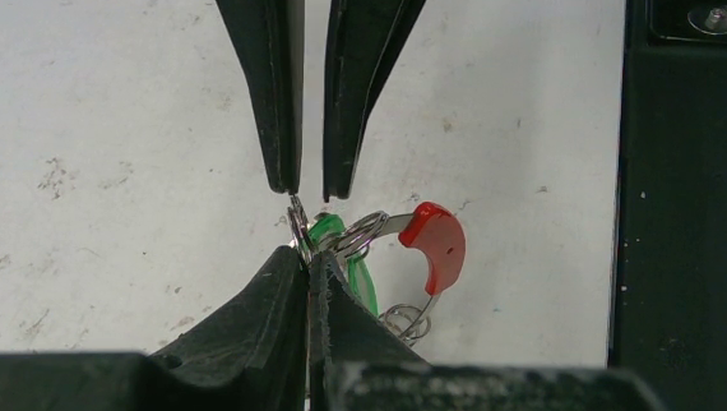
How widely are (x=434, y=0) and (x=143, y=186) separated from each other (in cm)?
25.1

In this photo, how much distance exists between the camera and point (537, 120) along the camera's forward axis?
0.344m

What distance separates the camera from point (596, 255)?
11.49 inches

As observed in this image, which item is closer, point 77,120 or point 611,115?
point 611,115

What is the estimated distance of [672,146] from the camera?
0.323 metres

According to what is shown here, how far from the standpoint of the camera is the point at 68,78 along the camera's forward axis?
1.373ft

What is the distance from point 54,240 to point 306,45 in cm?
22.4

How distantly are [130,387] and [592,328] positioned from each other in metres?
0.273

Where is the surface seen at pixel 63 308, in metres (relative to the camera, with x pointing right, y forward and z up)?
(-0.175, 0.309, -0.060)

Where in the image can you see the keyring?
[439,241]

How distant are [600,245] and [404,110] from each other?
14.2 centimetres

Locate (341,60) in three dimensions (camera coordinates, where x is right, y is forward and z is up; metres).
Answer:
(-0.006, 0.142, 0.037)

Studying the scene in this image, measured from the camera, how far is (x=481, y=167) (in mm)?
329

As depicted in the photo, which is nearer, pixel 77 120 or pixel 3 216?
pixel 3 216

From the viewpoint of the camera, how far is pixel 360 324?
0.302 ft

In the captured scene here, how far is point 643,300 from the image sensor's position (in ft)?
0.909

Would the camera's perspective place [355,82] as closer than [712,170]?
Yes

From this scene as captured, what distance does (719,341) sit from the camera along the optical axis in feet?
0.863
